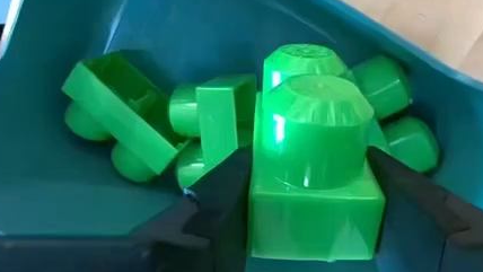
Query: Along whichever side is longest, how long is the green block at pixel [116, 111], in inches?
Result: 2.5in
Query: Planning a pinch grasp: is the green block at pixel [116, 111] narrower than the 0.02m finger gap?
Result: no
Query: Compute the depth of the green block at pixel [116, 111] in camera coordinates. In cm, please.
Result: 17.4cm
